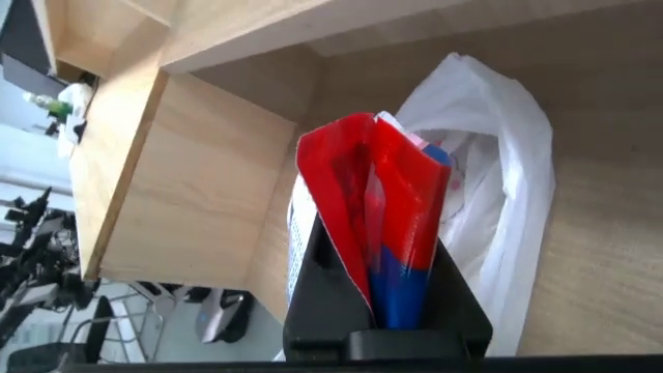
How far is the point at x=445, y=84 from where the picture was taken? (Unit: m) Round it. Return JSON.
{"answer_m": 0.31}
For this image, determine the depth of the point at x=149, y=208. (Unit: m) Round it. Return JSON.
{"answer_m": 0.53}
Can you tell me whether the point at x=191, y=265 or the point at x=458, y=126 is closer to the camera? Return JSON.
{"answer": "point at x=458, y=126"}
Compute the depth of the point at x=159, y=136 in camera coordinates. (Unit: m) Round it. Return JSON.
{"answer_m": 0.51}
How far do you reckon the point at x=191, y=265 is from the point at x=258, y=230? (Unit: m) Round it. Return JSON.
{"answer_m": 0.13}
